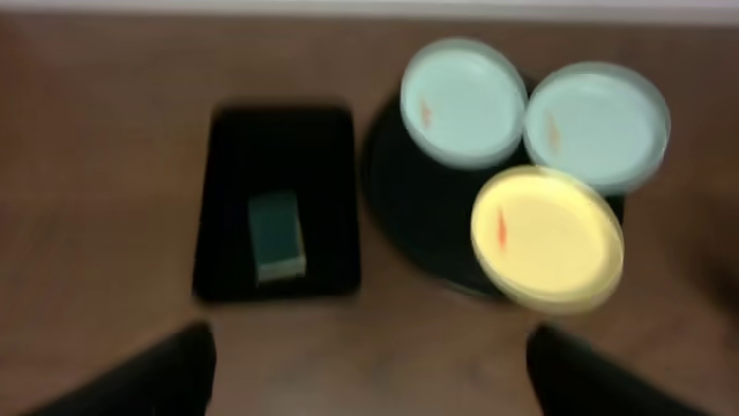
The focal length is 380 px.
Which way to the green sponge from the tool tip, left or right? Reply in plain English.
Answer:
Aligning the TCP with the green sponge requires a shift to the left.
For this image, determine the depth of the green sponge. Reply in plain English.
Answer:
Measured from the camera, the green sponge is 0.477 m away.
